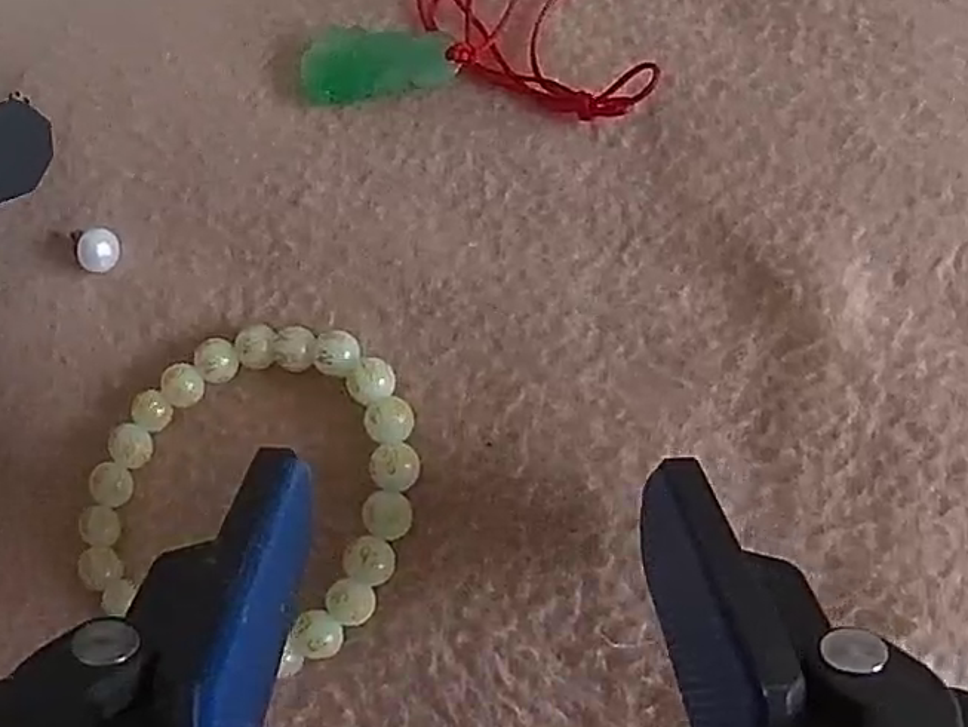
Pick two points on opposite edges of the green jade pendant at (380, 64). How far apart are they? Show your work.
Actual span ≈ 3.0 cm
Endpoints: (297, 69), (446, 61)
Span in pixels = √((446 - 297)² + (69 - 61)²) = 149 px
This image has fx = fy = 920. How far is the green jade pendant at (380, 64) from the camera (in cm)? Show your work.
Depth = focal length × actual span / span in pixels = 920 × 3.0 / 149 = 18.5 cm
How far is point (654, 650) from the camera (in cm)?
12.2
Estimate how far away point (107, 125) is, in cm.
18.3
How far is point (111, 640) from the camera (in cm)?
7.5
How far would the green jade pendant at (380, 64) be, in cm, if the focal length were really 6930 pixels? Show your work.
Depth = focal length × actual span / span in pixels = 6930 × 3.0 / 149 = 139.5 cm
